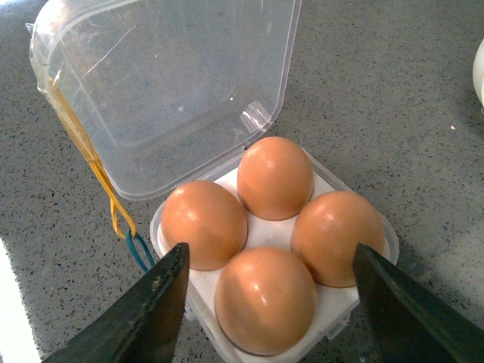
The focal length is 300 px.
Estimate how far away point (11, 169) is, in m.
0.239
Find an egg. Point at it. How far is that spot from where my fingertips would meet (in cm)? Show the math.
Where the fingertips would meet: pixel (266, 252), depth ~ 10.0 cm
Egg: pixel (274, 173), depth ~ 14.9 cm
Ahead = object depth - fingertip depth = 14.9 - 10.0 = 4.9 cm
Right of the fingertips ~ 0.8 cm
Down from the fingertips ~ -2.8 cm
Total distance = sqrt(ahead**2 + right**2 + down**2) = sqrt(4.9**2 + 0.8**2 + (-2.8)**2) = 5.7 cm
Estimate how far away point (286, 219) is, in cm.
16.0
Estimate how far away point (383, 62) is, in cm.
28.5
